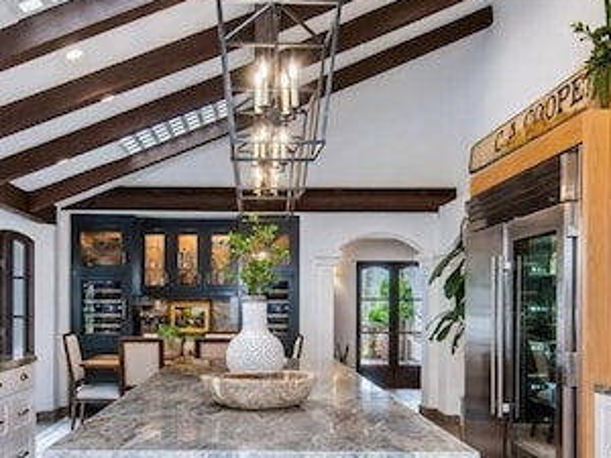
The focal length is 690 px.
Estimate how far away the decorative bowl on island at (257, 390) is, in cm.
233.8
